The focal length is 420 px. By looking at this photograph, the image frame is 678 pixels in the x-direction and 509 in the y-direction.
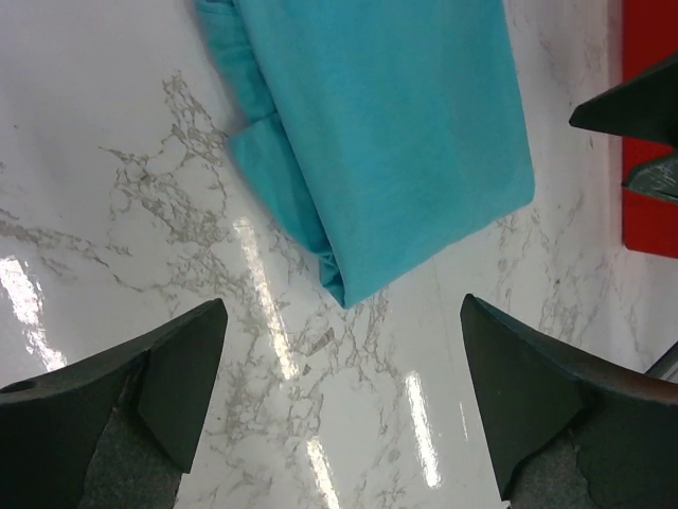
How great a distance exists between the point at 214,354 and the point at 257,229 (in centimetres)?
12.8

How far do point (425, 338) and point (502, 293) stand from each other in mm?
99

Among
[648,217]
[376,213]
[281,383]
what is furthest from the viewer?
[648,217]

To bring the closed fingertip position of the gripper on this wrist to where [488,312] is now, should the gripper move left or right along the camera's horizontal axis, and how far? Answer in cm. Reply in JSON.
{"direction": "right", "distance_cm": 4.4}

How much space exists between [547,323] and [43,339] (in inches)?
17.16

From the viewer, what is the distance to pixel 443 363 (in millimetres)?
363

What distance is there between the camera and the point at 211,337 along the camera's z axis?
0.440 feet

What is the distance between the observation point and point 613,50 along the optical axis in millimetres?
425

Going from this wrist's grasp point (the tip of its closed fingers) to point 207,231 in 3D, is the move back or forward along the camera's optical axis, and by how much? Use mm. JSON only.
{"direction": "forward", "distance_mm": 89}

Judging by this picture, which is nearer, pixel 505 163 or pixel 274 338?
pixel 274 338

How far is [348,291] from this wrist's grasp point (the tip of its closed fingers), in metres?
0.107

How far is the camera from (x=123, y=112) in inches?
8.16

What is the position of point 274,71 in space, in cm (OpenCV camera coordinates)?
(-3.7, -9.7, 21.8)

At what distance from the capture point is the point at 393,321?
324mm

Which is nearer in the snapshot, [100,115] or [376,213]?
[100,115]

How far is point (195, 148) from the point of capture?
0.748 ft

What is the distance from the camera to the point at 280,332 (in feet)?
0.898

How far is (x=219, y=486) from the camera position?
0.268 meters

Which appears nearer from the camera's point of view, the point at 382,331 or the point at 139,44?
the point at 139,44

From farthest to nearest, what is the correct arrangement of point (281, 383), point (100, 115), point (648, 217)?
point (648, 217), point (281, 383), point (100, 115)

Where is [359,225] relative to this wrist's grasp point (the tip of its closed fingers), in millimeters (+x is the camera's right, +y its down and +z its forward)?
(10, -37, 103)

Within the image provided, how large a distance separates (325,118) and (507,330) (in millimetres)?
169

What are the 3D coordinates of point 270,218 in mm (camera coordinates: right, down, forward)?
(-46, -23, 258)

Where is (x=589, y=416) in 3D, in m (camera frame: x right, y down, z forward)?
(0.042, 0.027, 0.071)

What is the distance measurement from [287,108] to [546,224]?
302 mm

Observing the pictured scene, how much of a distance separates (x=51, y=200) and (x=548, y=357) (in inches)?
8.66

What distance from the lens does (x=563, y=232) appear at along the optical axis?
0.429m
